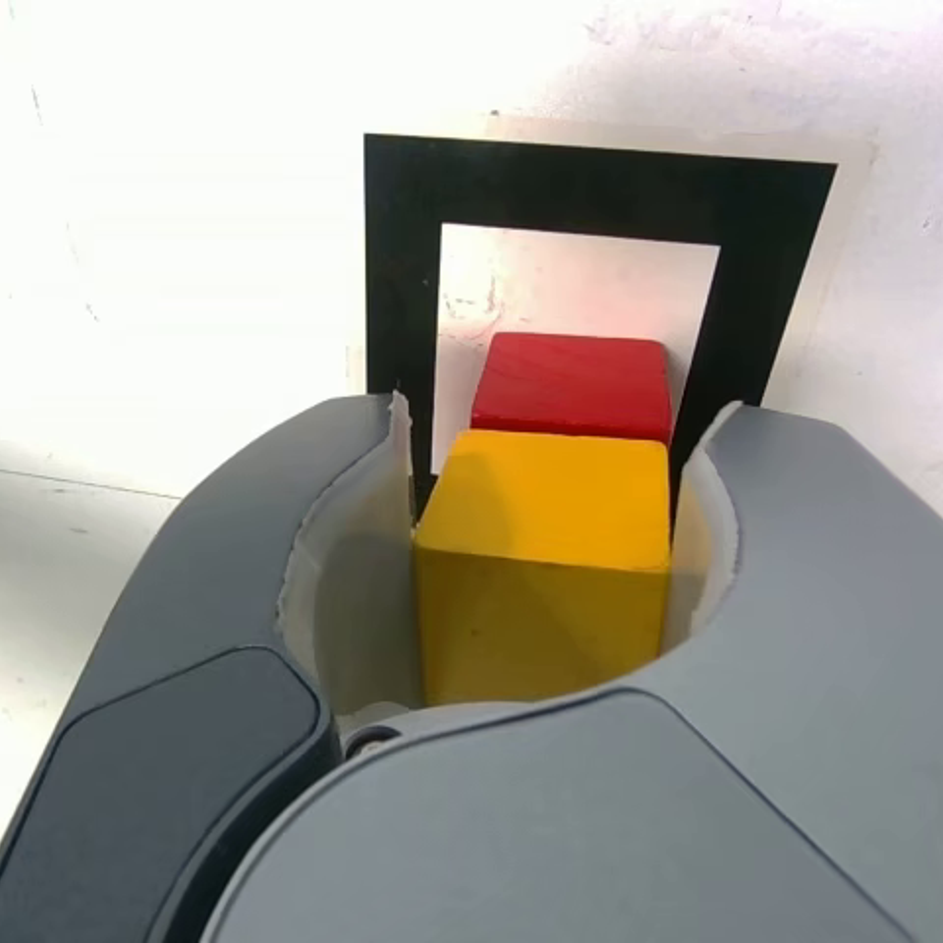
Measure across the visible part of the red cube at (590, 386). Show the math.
Physical size ≈ 4.0 cm
Edges: (479, 378), (671, 392)
Size in the image = √((671 − 479)² + (392 − 378)²) = 193 px
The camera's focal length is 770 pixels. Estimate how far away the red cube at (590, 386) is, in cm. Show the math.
Distance from the camera = focal length × physical size / size in the image = 770 × 4.0 / 193 = 16.0 cm
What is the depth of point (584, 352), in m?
0.174
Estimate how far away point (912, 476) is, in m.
0.185
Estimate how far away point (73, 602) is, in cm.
28.0
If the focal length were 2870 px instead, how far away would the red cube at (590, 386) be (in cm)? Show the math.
Distance from the camera = focal length × physical size / size in the image = 2870 × 4.0 / 193 = 59.5 cm
